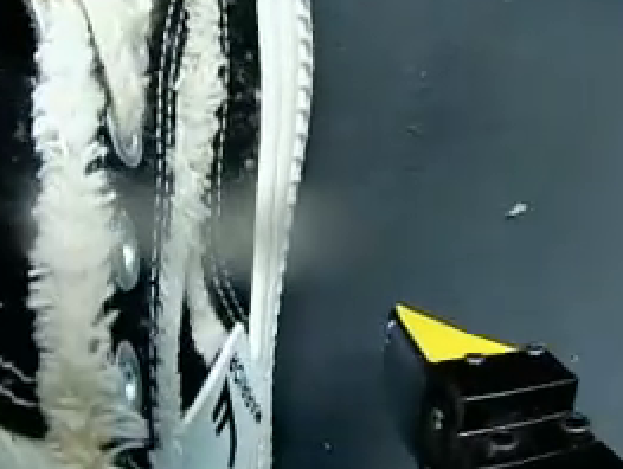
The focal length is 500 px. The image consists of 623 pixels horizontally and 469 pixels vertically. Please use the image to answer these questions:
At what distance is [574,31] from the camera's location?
0.13m

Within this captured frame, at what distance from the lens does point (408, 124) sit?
138 millimetres

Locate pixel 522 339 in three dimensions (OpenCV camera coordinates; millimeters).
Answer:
(64, 35, 143)

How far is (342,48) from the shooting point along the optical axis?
0.14m

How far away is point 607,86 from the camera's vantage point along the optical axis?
0.14m

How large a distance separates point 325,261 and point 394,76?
0.06m

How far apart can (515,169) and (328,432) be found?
0.10 metres

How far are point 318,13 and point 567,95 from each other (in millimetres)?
81

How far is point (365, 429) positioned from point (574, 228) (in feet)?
0.29

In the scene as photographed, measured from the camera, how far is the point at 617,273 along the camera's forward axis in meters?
0.14

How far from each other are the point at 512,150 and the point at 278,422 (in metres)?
0.11

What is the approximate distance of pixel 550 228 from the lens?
5.50 inches

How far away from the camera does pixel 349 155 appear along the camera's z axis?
13.9 centimetres

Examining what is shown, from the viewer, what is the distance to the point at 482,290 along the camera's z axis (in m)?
0.14

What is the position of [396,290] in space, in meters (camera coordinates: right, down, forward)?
(0.024, 0.016, 0.142)

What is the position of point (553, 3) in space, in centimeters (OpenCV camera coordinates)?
(7.8, -6.9, 13.3)

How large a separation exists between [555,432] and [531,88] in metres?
0.10

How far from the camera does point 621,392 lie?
0.474ft
